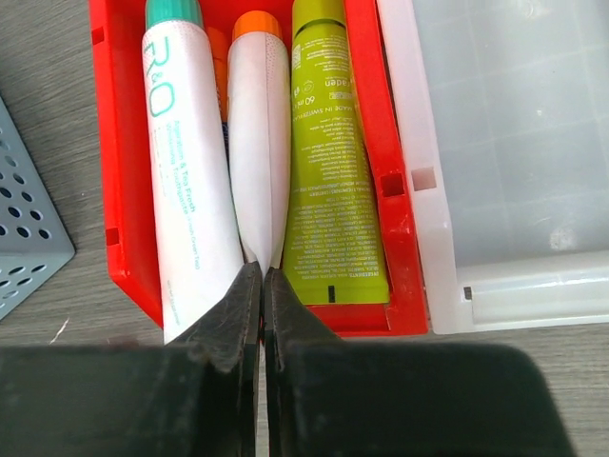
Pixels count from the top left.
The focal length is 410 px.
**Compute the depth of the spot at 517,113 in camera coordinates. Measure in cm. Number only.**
19.7

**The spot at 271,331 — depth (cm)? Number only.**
8.8

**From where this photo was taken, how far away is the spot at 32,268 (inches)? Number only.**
9.4

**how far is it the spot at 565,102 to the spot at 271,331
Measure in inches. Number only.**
7.1

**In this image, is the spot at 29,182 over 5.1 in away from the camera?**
yep

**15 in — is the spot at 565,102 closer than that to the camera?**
yep

